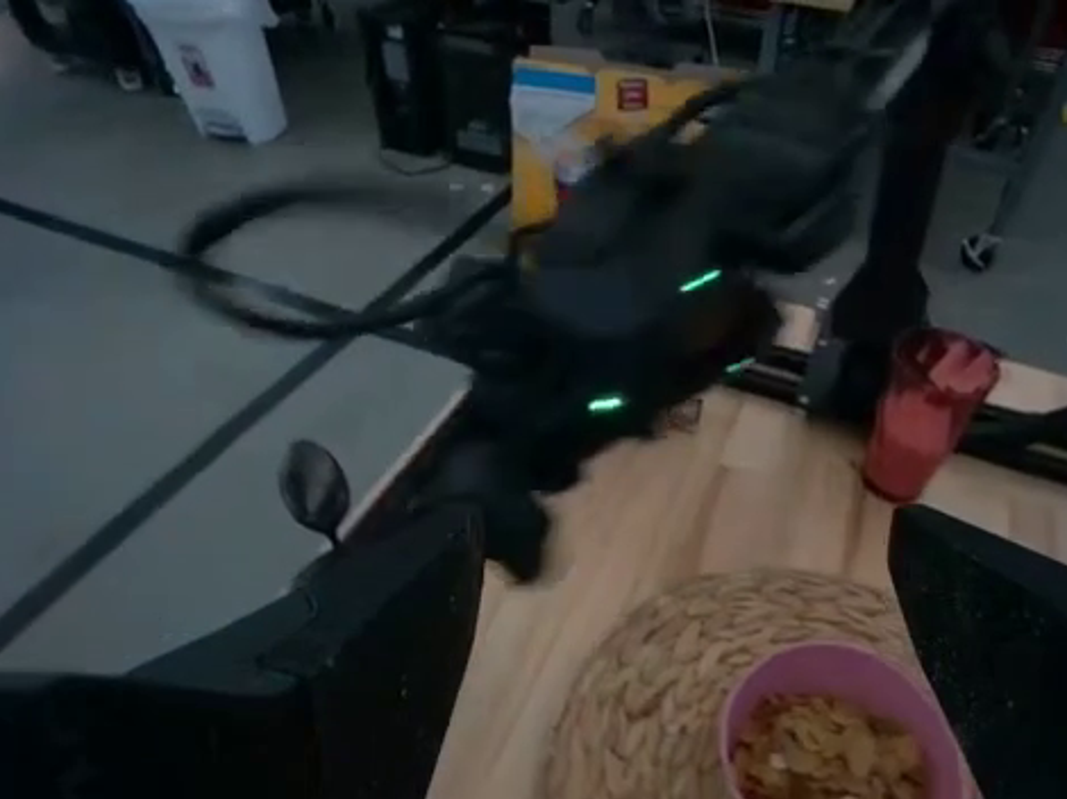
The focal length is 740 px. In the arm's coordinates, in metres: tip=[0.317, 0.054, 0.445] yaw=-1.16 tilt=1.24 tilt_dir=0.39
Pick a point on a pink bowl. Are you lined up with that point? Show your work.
Pink bowl: at (820, 668)
Going straight down, the gripper lands: below the picture
Error right in the picture ≈ 0.142 m
Error up in the picture ≈ 0.213 m
Picture right, in the arm's axes = (cos(yaw), sin(yaw)) = (cos(-1.16), sin(-1.16)) = (0.399, -0.917)
Picture up, in the arm's axes = (-sin(yaw), cos(yaw)) = (0.917, 0.399)
Move = error right * picture right + error up * picture up = 0.142 * (0.399, -0.917) + 0.213 * (0.917, 0.399) = (0.252, -0.045) m
Target = tip + move = (0.317, 0.054) + (0.252, -0.045) = (0.569, 0.009) m
Distance to move = sqrt(0.252^2 + (-0.045)^2) = 0.256 m
Lined up (within 0.02 m)? 0.256 >= 0.02, so no
